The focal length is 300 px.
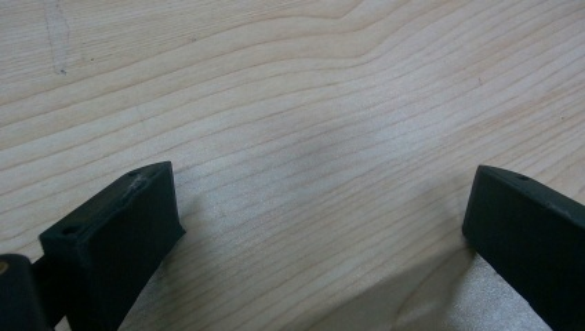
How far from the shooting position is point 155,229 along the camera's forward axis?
0.243 feet

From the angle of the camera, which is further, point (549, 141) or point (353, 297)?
point (549, 141)

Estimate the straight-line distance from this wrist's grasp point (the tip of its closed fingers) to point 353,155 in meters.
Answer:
0.018

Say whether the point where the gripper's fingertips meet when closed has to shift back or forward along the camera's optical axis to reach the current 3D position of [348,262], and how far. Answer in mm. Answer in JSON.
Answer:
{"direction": "back", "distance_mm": 21}

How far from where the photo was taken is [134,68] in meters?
0.125

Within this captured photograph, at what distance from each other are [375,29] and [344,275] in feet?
0.349

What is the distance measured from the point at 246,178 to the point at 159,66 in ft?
0.212

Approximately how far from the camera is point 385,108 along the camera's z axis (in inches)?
4.58

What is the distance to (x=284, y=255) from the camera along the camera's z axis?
0.093 meters

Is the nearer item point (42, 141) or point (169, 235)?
point (169, 235)

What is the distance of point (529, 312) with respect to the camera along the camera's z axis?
86mm

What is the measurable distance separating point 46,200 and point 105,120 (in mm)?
34

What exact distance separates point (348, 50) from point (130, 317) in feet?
0.411

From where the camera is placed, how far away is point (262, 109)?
4.58 inches

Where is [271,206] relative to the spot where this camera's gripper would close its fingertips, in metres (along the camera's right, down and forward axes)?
(-0.017, 0.006, -0.014)

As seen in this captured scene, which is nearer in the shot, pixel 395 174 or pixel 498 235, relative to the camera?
pixel 498 235

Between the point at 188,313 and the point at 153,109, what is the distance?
0.247 feet

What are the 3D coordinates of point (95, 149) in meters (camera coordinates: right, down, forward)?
(-0.072, -0.006, 0.109)

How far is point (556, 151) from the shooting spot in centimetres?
10.8

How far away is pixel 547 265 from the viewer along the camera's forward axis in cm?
6.0

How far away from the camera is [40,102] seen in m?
0.118

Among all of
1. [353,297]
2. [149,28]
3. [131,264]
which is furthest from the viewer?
[149,28]

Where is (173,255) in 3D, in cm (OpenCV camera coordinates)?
(-3.7, 2.8, 9.3)

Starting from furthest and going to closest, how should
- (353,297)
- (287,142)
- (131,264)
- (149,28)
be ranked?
(149,28)
(287,142)
(353,297)
(131,264)

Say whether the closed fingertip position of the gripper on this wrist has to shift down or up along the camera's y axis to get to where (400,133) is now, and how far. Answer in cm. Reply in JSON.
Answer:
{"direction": "up", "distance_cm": 2.0}

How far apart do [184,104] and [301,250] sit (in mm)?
72

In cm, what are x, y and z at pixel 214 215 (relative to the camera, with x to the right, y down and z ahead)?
(-2.6, 1.6, 9.9)
